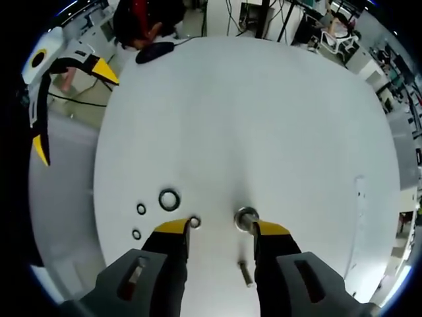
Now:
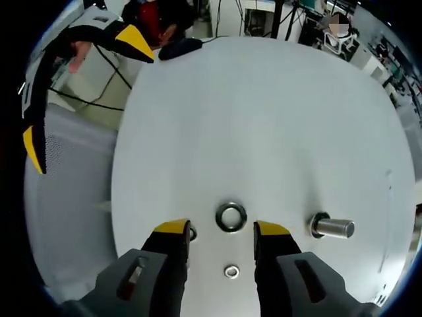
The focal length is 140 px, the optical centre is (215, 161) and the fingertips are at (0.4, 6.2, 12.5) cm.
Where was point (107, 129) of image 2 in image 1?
[90, 127]
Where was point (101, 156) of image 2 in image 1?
[85, 148]
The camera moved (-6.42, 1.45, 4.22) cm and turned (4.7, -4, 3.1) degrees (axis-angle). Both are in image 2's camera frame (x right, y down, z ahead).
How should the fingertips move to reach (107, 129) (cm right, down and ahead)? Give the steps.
In image 1: (90, 127)
Lens distortion: too large to triangulate
Estimated depth ≈ 18.6 cm
Right of the camera ≈ -18.8 cm
Down from the camera ≈ -5.5 cm
Offset = (right, down, depth) - fingertips = (-18.8, -5.5, 18.6) - (0.4, 6.2, 12.5) = (-19.2, -11.7, 6.1) cm
Between the fingers? no
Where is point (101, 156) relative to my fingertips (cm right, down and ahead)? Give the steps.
In image 1: (85, 148)
Lens distortion: noticeable, but triangulation still works here
With the camera's turn undone = (85, 148) rotated by (-4.7, 4, -3.1) degrees = (102, 166)
Disparity in y = 166 - 156 = 10 px
Pixels from centre = 166 - 161 = 5 px
Depth = (focal length * move down - pixels from centre * move ahead) / disparity = (140 * 1.45 - 5 * 4.22) / 10 = (203 - 21.1) / 10 = 181.9 / 10 = 18.2 cm
Right of the camera ≈ -19.7 cm
Down from the camera ≈ -0.9 cm
Offset = (right, down, depth) - fingertips = (-19.7, -0.9, 18.2) - (0.4, 6.2, 12.5) = (-20.1, -7.1, 5.7) cm
Between the fingers? no
